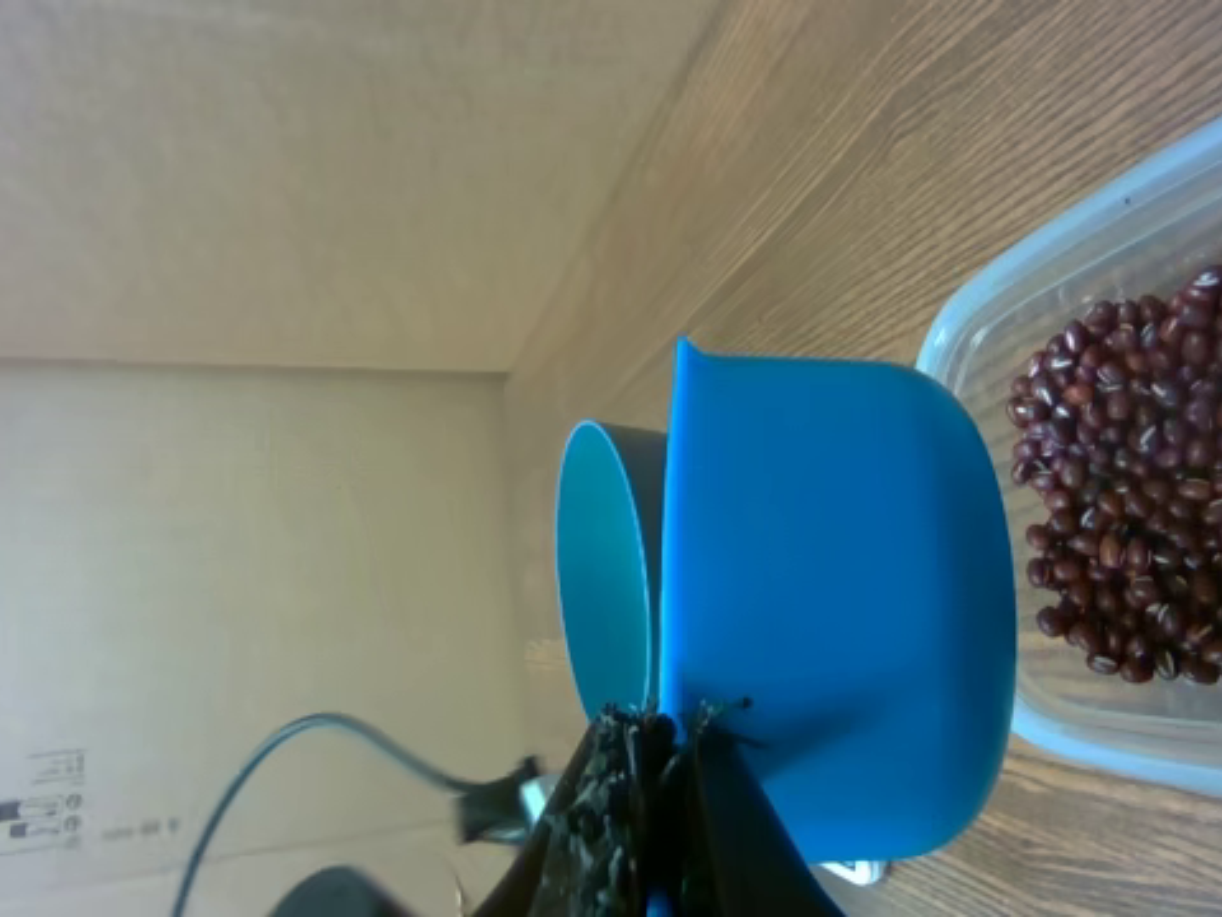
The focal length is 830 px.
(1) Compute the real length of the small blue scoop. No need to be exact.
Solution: From one end to the other, the small blue scoop is roughly 68 millimeters.
